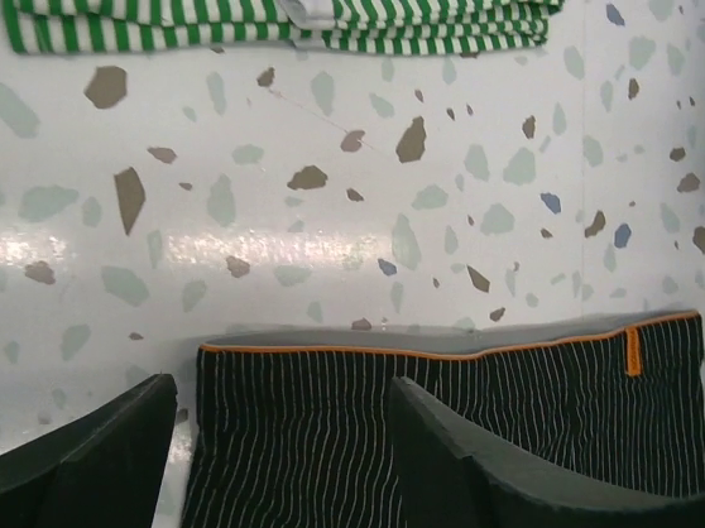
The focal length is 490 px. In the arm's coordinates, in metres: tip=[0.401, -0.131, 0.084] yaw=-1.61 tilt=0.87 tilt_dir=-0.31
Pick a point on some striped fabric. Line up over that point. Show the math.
Striped fabric: pixel (43, 25)
Going straight down, the gripper lands at: (238, 362)
Offset right in the image ≈ -0.076 m
Offset up in the image ≈ 0.128 m
Image right, in the arm's axes = (cos(yaw), sin(yaw)) = (cos(-1.61), sin(-1.61)) = (-0.039, -0.999)
Image up, in the arm's axes = (-sin(yaw), cos(yaw)) = (0.999, -0.039)
Move = offset right · image right + offset up · image up = -0.076 · (-0.039, -0.999) + 0.128 · (0.999, -0.039) = (0.131, 0.071) m
Goal = tip + move = (0.401, -0.131) + (0.131, 0.071) = (0.532, -0.060) m
Length of the move = √(0.131² + 0.071²) = 0.149 m
Already lined up (within 0.02 m)? 0.149 ≥ 0.02, so no
